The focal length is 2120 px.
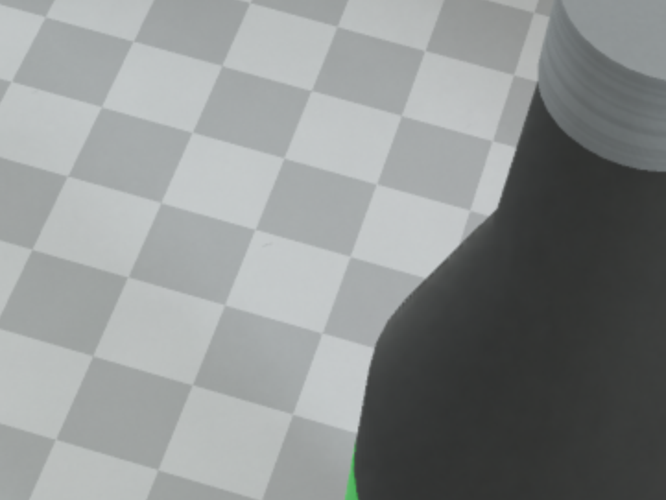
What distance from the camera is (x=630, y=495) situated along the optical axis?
319 millimetres

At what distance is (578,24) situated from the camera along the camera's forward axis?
26.4cm

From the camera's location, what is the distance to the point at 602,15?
10.45 inches

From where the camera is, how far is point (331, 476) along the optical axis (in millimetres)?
491

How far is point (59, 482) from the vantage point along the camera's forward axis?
48.4cm

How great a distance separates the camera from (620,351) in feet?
0.994
